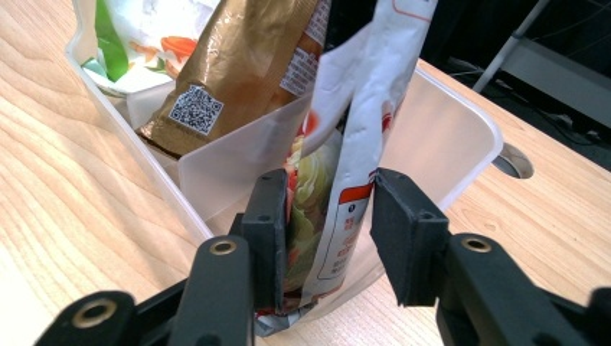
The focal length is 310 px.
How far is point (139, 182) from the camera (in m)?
0.202
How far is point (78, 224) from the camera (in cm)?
17.7
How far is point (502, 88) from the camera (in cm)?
172.1
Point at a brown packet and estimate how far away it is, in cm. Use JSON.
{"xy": [225, 94], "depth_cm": 15.6}
